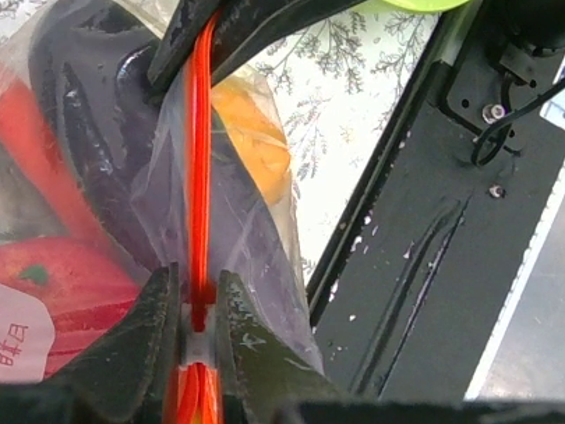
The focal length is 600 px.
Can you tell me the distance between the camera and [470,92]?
428 mm

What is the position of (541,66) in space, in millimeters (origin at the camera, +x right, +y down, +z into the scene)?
(180, -103, 444)

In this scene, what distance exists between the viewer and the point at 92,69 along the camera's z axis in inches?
6.27

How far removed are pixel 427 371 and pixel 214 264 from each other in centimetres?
30.0

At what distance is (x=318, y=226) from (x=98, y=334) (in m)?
0.260

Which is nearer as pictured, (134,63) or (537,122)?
(134,63)

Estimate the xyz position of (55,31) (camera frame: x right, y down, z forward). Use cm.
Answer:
(-6.5, -5.2, 16.4)

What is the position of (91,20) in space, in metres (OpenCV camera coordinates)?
(-0.054, -0.055, 0.164)

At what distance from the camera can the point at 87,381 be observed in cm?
7.7

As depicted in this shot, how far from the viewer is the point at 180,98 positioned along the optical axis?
0.492ft

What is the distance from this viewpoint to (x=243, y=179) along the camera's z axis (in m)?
0.169

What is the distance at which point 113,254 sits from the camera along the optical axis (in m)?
0.153

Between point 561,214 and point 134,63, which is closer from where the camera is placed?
point 134,63

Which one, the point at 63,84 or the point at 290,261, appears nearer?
the point at 63,84

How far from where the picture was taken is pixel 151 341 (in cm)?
9.5

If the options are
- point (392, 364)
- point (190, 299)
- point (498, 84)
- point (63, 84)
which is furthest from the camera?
point (498, 84)

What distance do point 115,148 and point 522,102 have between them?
35.8 cm

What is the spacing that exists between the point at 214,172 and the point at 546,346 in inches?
14.51

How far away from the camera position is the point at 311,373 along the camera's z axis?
0.082 m

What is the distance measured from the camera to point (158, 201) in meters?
0.152

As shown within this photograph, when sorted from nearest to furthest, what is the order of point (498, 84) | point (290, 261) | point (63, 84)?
point (63, 84)
point (290, 261)
point (498, 84)

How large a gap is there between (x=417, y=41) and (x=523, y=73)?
7.7 cm
